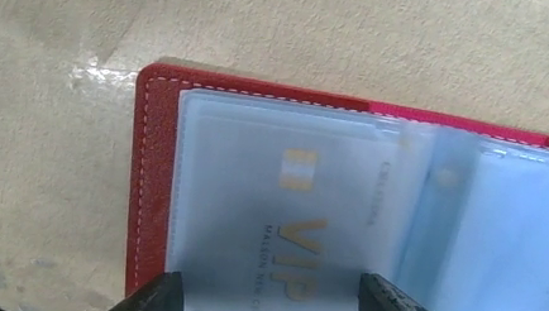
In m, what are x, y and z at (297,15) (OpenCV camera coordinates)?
(0.006, -0.033, 0.133)

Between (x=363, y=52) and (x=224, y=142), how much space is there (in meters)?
0.04

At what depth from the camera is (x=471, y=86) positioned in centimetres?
13.4

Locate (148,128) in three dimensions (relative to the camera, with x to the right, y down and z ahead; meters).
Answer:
(-0.032, -0.007, 0.143)

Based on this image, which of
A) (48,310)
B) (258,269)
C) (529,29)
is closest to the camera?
(529,29)

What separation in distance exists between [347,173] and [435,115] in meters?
0.03

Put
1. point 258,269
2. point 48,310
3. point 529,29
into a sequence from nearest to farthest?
point 529,29 → point 258,269 → point 48,310

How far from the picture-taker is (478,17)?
5.07 inches

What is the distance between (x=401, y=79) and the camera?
0.445 feet

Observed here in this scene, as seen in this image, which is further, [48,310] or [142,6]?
[48,310]

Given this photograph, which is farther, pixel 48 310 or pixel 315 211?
pixel 48 310

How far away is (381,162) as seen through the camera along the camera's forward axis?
13.6 cm

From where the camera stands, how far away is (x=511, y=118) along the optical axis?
0.14m

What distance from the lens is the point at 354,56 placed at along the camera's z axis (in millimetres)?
135

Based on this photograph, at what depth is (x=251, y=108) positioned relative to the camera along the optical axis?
0.14 meters

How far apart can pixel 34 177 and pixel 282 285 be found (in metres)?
0.08

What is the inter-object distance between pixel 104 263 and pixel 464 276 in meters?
0.10

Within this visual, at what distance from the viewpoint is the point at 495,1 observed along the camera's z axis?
127mm

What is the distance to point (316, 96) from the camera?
0.14 m

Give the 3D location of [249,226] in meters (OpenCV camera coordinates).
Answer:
(-0.007, 0.019, 0.146)

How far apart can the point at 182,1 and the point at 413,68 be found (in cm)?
5.8

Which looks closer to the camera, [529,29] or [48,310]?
[529,29]
